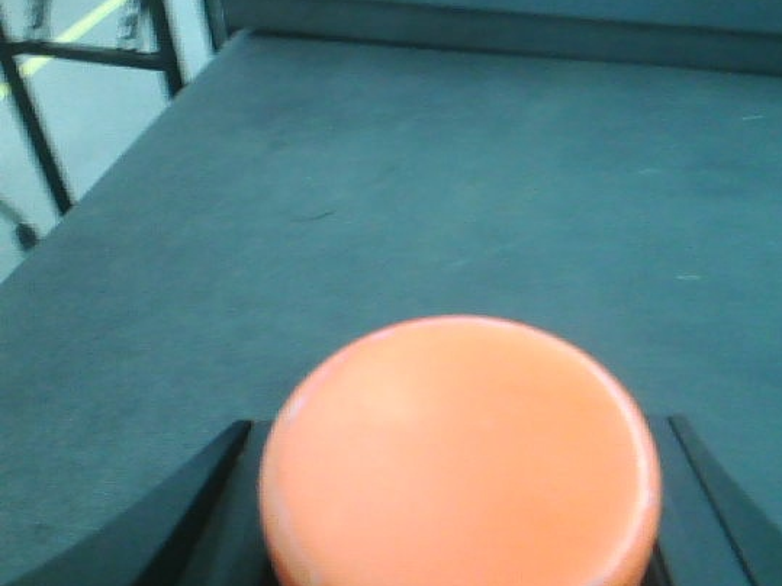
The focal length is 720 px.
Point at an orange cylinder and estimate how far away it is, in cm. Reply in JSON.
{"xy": [459, 488], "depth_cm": 7.9}
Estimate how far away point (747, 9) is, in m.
0.619
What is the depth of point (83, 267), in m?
0.451
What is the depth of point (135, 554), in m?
0.077
